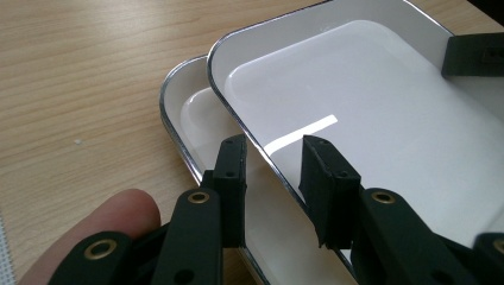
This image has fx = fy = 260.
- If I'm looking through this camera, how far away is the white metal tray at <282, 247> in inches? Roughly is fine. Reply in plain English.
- The white metal tray at <282, 247> sits about 5 inches away.
